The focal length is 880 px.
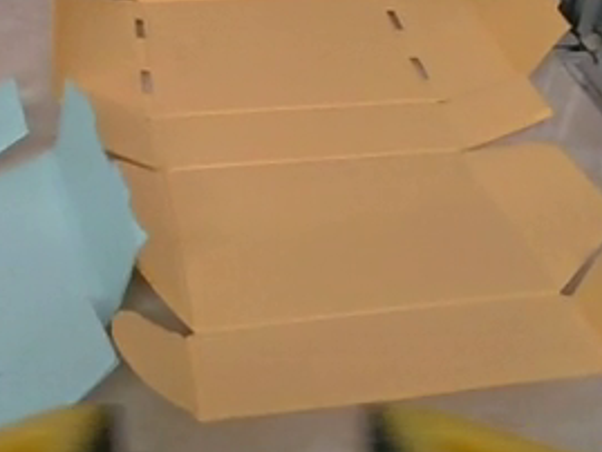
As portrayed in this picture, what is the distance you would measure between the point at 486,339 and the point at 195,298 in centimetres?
10.5

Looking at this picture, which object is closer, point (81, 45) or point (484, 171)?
point (484, 171)

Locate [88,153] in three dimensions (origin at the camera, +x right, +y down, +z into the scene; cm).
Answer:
(-8.3, -2.8, 34.0)

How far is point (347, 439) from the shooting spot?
303mm

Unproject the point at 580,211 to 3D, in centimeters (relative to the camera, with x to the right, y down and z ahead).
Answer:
(11.3, -0.7, 36.8)

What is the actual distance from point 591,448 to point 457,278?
7.5 cm

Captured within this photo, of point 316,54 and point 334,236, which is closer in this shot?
point 334,236

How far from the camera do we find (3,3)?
18.96 inches

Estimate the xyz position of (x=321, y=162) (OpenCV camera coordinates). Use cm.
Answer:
(0.9, -2.9, 40.2)

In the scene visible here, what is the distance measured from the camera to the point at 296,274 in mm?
344

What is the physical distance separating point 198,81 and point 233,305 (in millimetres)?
150

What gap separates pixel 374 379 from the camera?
0.304 m

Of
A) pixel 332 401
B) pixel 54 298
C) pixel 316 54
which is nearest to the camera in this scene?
pixel 332 401

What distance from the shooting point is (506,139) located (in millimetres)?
428

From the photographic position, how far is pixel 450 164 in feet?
1.340

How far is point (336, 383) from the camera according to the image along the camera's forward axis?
30.1cm

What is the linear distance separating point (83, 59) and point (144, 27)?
0.049 meters

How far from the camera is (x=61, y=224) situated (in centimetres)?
36.1

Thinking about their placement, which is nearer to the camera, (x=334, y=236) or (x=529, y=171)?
(x=334, y=236)

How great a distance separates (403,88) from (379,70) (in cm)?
1.8

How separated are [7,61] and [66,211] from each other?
0.123m

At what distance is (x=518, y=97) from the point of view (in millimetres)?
438

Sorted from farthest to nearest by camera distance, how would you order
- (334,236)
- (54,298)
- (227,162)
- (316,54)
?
1. (316,54)
2. (227,162)
3. (334,236)
4. (54,298)
